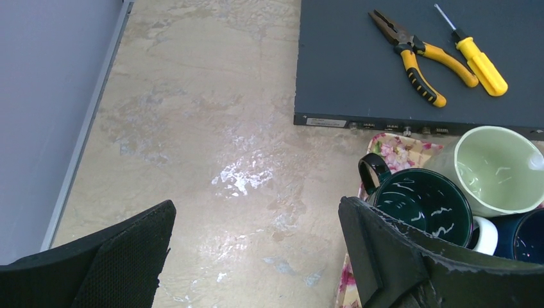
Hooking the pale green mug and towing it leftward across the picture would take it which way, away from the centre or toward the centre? toward the centre
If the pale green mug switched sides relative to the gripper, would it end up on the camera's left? yes
